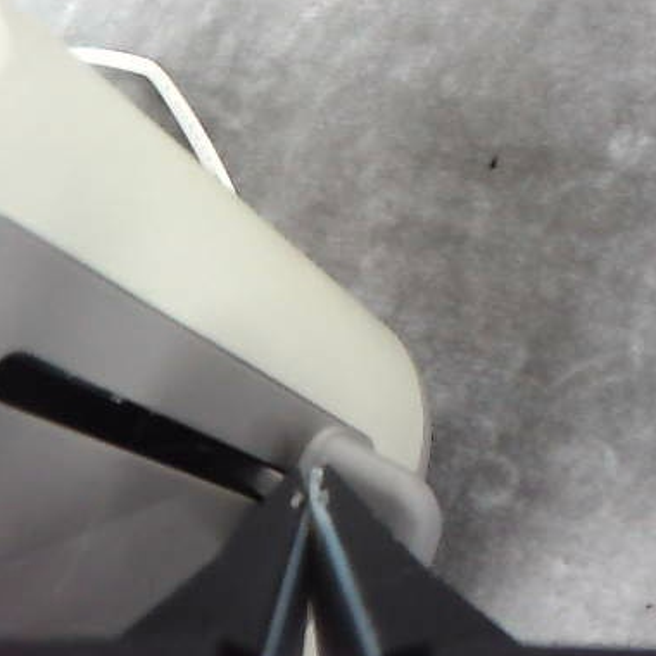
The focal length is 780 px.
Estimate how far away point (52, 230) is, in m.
0.100
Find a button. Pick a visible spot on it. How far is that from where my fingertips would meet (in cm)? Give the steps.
Where the fingertips would meet: pixel (318, 527), depth: about 12.3 cm
Button: pixel (387, 491), depth: about 14.5 cm
Ahead = object depth - fingertip depth = 14.5 - 12.3 = 2.2 cm
Right of the fingertips: about 1.3 cm
Down from the fingertips: about -0.2 cm
Straight-line distance = sqrt(ahead^2 + right^2 + down^2) = sqrt(2.2^2 + 1.3^2 + (-0.2)^2) = 2.6 cm
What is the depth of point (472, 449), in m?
0.209
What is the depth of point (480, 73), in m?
0.257
